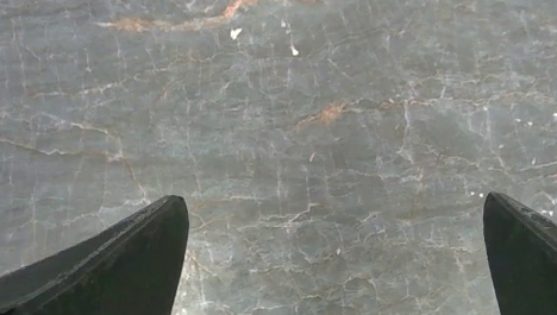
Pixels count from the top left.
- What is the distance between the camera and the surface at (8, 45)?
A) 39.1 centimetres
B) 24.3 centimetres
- A)
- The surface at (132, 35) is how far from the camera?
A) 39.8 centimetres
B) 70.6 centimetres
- A)
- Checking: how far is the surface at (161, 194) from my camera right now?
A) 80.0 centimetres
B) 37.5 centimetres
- B)
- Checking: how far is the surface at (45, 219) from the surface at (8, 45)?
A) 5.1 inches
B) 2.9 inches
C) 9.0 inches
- A)
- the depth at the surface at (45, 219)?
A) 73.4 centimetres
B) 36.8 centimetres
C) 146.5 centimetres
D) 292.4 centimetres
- B)
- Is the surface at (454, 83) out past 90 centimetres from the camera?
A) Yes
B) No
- B)
